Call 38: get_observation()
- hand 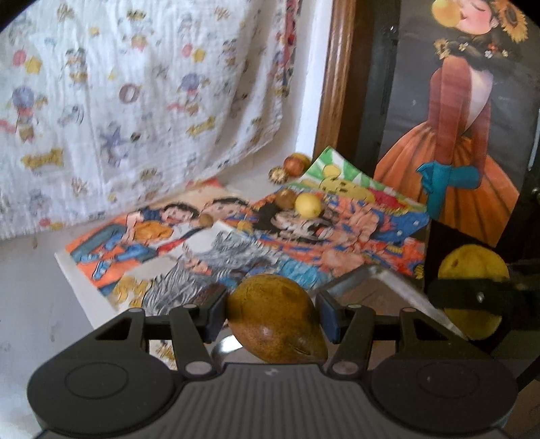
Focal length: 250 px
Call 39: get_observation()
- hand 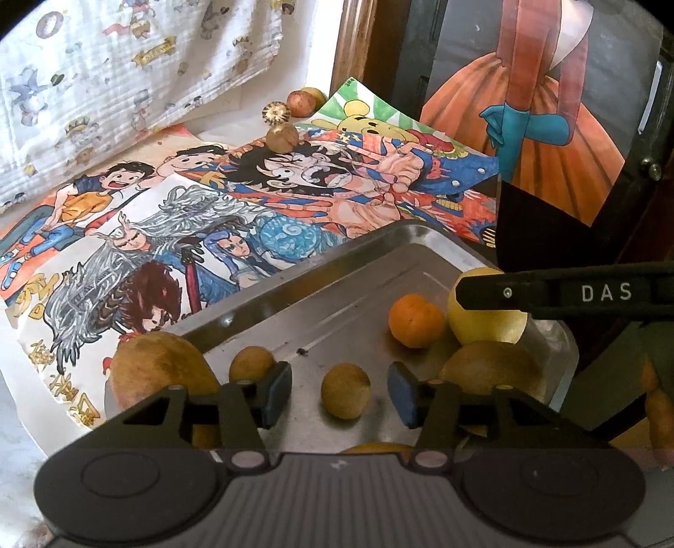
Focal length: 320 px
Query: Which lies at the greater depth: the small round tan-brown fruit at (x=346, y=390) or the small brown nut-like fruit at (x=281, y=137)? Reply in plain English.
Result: That's the small brown nut-like fruit.
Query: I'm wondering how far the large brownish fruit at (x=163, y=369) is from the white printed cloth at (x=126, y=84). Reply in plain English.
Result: Around 38.4 centimetres.
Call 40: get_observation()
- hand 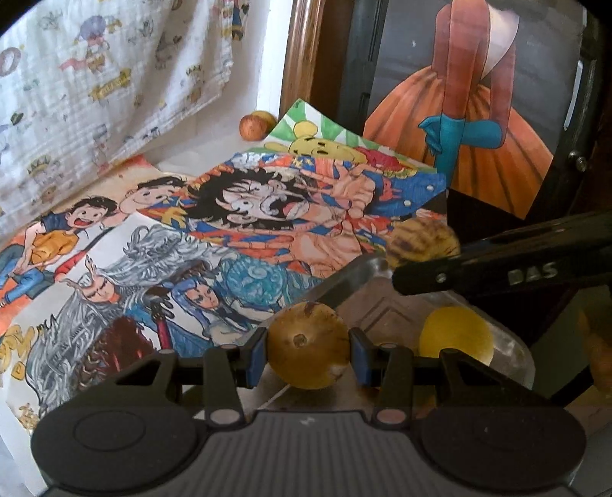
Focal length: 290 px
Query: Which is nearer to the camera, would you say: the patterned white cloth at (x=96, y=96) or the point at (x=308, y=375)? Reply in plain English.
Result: That's the point at (x=308, y=375).
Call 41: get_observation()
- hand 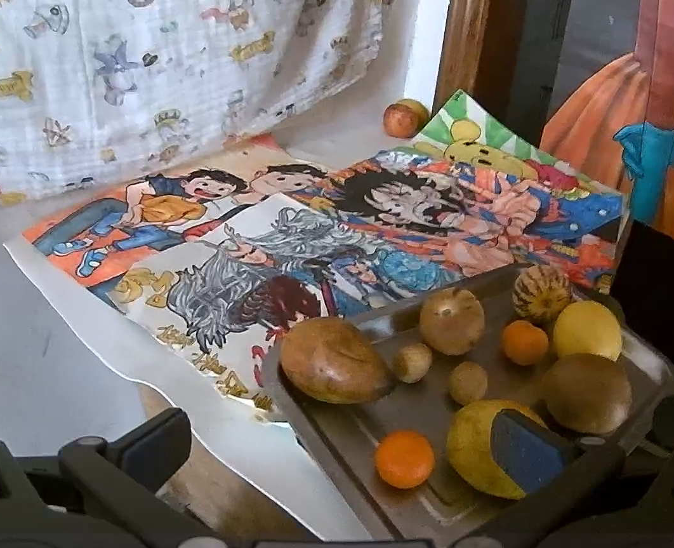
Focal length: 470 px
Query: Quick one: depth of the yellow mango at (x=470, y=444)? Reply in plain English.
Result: 23.0 centimetres from the camera.
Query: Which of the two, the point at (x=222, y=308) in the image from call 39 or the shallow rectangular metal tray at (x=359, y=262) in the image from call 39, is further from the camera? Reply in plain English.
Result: The shallow rectangular metal tray at (x=359, y=262) in the image from call 39 is deeper.
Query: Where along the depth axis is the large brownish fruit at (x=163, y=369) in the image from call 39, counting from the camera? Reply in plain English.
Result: Its depth is about 11.6 centimetres.
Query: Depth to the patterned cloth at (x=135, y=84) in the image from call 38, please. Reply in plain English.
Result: 30.0 centimetres from the camera.
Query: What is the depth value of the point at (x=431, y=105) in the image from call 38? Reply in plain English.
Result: 66.1 centimetres or so.
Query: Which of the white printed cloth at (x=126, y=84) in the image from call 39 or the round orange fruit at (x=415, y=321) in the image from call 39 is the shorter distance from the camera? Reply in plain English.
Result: The round orange fruit is closest.
